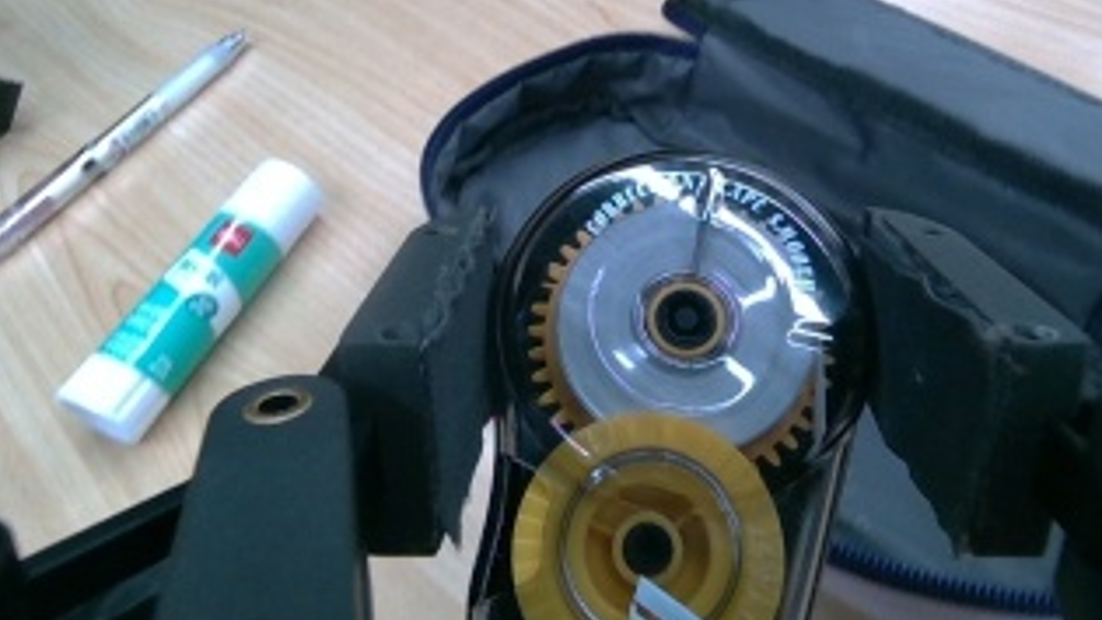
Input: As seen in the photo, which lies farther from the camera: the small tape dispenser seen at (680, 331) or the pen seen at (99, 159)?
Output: Of the small tape dispenser seen at (680, 331) and the pen seen at (99, 159), the more remote from the camera is the pen.
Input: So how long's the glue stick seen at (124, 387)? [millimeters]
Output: The actual length of the glue stick seen at (124, 387) is close to 95 mm.
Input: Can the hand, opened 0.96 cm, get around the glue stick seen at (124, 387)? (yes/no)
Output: No
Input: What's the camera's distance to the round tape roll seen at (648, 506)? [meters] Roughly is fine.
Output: From the lens, the round tape roll seen at (648, 506) is about 0.08 m away.
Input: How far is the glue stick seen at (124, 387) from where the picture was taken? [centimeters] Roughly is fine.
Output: From where the picture was taken, the glue stick seen at (124, 387) is about 21 cm away.
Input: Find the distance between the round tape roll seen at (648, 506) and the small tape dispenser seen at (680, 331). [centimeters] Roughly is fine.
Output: Measured in 3D, the distance from the round tape roll seen at (648, 506) to the small tape dispenser seen at (680, 331) is 2 cm.
